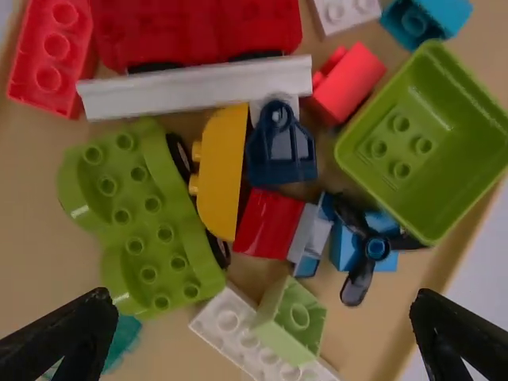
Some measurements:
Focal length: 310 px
Would the gripper still be short of the green box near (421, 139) after advancing 100 millimetres in the direction it points? (yes/no) No
Does the extended centerline of the gripper come within 40 millimetres of the rounded yellow block? (yes/no) Yes
How far is the white plank in front of your fingers, counting only the direction they point? Approximately 70 millimetres
hand lined up w/ the white plank to within 30 millimetres? (yes/no) No
what sideways move puts the gripper in line with the green box? Right by 81 millimetres
how far in front of the tool tip is the rounded yellow block, along the approach Approximately 65 millimetres
